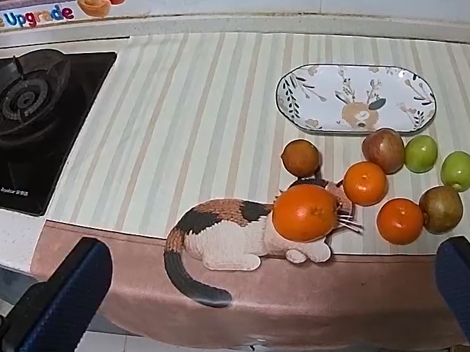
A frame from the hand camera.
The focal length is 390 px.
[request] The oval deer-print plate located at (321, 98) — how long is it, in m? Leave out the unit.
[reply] 0.278
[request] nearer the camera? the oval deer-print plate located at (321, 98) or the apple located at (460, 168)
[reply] apple
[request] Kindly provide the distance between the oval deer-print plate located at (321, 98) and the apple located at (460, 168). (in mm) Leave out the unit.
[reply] 264
